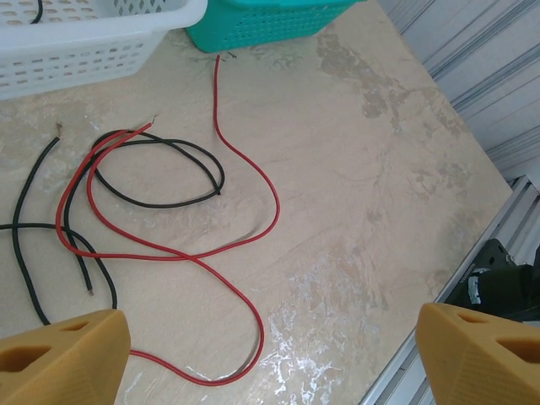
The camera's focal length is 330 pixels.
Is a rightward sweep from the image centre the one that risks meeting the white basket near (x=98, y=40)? no
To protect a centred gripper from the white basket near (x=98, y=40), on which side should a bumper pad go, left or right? left
